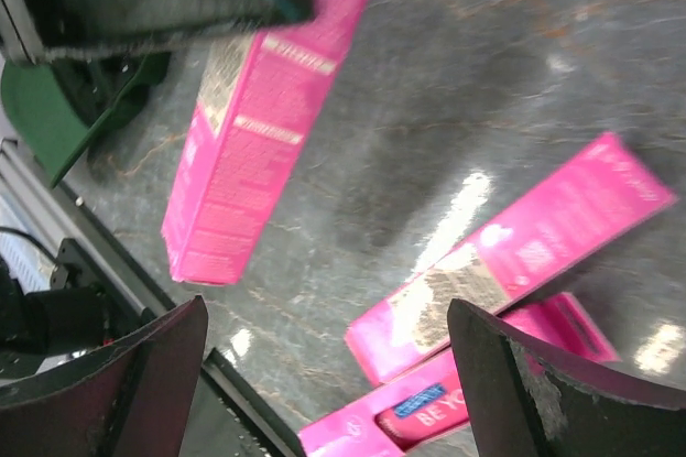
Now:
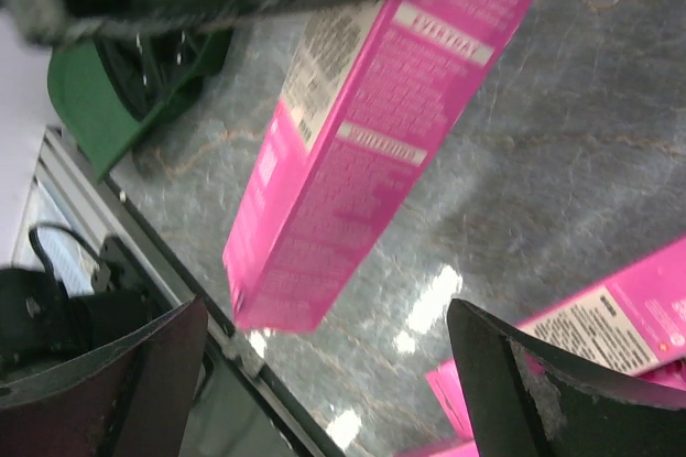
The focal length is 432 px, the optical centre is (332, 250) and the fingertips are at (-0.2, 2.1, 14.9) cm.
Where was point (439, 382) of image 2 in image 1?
[354, 343]
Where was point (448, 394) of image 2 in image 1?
[361, 352]
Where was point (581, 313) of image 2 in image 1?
[454, 267]
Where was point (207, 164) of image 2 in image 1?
[155, 165]
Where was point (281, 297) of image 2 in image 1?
[207, 253]
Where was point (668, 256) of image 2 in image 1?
[518, 214]
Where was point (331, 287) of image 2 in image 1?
[246, 244]
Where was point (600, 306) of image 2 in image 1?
[468, 260]
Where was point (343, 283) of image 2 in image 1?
[256, 242]
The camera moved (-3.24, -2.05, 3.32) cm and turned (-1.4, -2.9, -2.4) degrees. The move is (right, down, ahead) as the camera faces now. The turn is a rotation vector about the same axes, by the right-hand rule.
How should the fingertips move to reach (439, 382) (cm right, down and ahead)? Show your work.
Match in image 1: (354, 343)
Lens distortion: small
Without the rotation = (354, 343) rotated by (1.4, 2.9, 2.4) degrees = (372, 334)
Disparity in x = 372 − 439 = -67 px
Pixels from centre = 372 − 332 = 40 px
Depth = (focal length × move right − pixels from centre × move ahead) / disparity = (432 × (-3.24) − 40 × 3.32) / (-67) = (-1399.68 − 132.8) / (-67) = -1532.48 / (-67) = 22.9 cm
Right of the camera = (x − centre x) × depth / focal length = (439 − 332) × 22.9 / 432 = 5.7 cm
Down from the camera = (y − centre y) × depth / focal length = (382 − 250) × 22.9 / 432 = 7.0 cm
From the fingertips = (right, down, depth) − fingertips = (5.7, 7.0, 22.9) − (-0.2, 2.1, 14.9) = (5.9, 4.9, 8.0) cm
If I closed now, would that point be between the fingertips? no
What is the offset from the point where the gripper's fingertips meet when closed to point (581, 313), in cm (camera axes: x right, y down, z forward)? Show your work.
Match in image 1: (454, 267)
Lens distortion: small
Without the rotation = (454, 267) rotated by (1.4, 2.9, 2.4) degrees = (477, 262)
Disparity in x = 477 − 581 = -104 px
Pixels from centre = 477 − 332 = 145 px
Depth = (focal length × move right − pixels from centre × move ahead) / disparity = (432 × (-3.24) − 145 × 3.32) / (-104) = (-1399.68 − 481.4) / (-104) = -1881.08 / (-104) = 18.1 cm
Right of the camera ≈ 10.6 cm
Down from the camera ≈ 2.6 cm
From the fingertips = (right, down, depth) − fingertips = (10.6, 2.6, 18.1) − (-0.2, 2.1, 14.9) = (10.8, 0.5, 3.2) cm
If I closed now, would that point be between the fingertips? no
